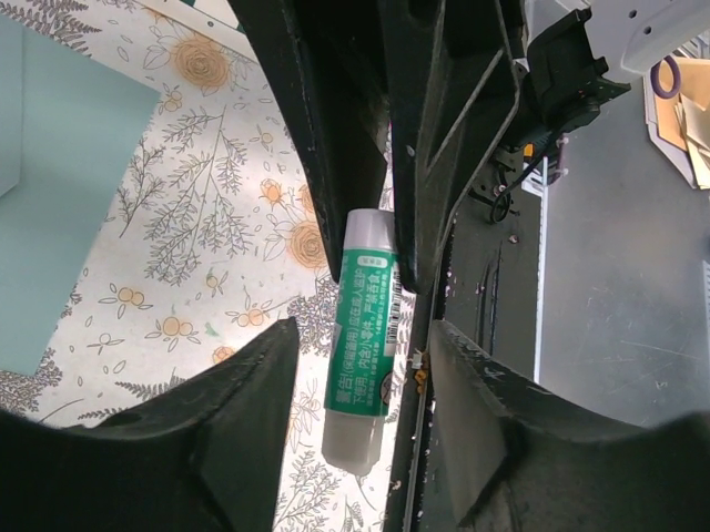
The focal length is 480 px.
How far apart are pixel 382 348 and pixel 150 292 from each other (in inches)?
9.76

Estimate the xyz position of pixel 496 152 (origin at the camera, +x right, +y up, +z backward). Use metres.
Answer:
(0.153, 0.122, -0.511)

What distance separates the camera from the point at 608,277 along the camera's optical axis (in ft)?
1.893

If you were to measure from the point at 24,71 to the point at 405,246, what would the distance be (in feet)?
1.088

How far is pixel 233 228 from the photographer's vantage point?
37.3 cm

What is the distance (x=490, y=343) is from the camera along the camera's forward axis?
0.465 metres

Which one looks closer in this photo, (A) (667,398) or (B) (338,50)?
(B) (338,50)

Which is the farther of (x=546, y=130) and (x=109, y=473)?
(x=546, y=130)

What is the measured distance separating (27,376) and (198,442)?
29.2cm

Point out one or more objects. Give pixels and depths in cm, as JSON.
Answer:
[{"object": "glue stick", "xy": [367, 320], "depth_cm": 13.7}, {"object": "teal-grey envelope", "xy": [7, 188], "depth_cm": 30.8}]

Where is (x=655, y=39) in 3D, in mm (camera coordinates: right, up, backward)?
(232, 175, -359)

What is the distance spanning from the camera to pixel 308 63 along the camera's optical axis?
13.3 cm

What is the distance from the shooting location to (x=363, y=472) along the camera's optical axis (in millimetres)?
137

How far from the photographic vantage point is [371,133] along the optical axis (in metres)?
0.163

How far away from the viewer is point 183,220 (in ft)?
1.171

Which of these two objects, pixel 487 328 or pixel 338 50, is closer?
pixel 338 50

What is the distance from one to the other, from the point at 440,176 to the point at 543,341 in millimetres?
406

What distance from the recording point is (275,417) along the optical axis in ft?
0.371
